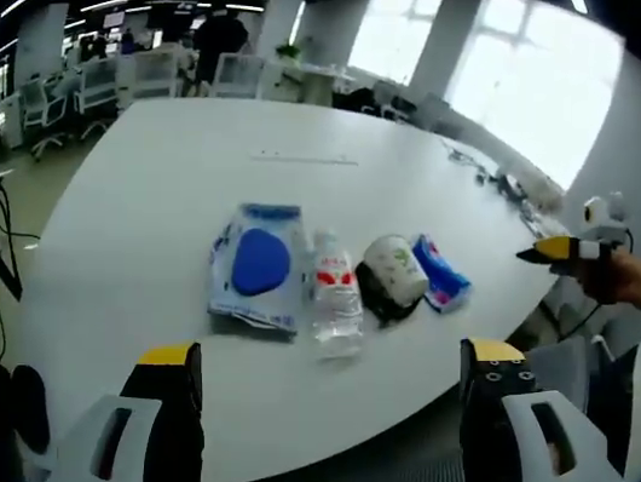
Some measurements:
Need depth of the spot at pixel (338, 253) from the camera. 31.8cm
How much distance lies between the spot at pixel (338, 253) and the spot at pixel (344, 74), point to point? 363.0cm
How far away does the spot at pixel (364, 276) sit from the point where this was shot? 36.4cm
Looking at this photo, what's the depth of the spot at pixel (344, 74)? 306.5cm
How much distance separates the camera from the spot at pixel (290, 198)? 47.7cm
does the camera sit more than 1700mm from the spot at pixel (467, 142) yes
